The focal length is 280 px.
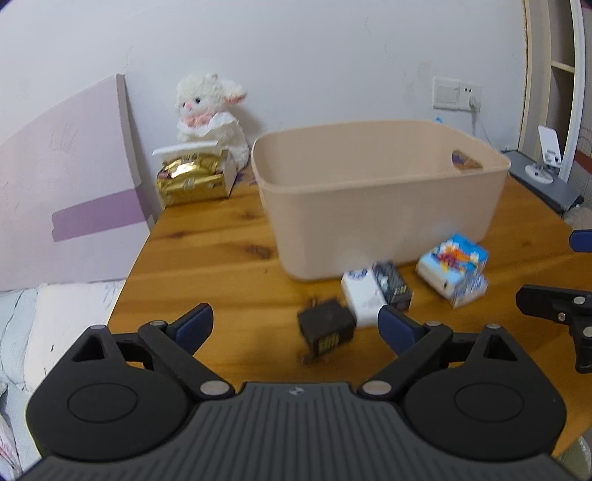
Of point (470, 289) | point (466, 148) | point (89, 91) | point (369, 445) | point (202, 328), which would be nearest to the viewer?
point (369, 445)

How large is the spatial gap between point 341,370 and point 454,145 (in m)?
0.357

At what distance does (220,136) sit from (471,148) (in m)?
0.453

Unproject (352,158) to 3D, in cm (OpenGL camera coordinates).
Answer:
(8.8, 12.7, -41.6)

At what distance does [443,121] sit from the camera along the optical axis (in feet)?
2.161

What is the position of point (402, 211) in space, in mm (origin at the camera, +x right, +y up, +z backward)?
(98, 26, -242)

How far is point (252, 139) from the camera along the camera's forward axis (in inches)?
25.92

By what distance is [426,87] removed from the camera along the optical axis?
0.599 meters

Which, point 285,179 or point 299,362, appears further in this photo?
point 285,179

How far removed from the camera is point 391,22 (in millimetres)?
491

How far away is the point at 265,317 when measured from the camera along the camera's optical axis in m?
0.271

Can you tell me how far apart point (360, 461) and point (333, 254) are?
235mm

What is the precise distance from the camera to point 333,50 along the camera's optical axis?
1.766 ft

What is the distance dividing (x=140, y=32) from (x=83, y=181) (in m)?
0.406

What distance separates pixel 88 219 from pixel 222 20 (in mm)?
614

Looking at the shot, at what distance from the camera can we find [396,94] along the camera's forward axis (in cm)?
61.2

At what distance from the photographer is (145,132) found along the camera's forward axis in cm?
60.3

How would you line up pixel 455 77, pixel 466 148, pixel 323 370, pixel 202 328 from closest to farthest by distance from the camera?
pixel 202 328
pixel 323 370
pixel 466 148
pixel 455 77

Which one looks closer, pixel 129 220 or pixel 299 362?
pixel 299 362

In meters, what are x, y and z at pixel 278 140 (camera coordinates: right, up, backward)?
(-0.027, 0.143, -0.378)

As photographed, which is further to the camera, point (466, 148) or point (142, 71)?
point (142, 71)

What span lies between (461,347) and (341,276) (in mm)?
222

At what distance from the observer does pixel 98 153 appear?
1.744ft
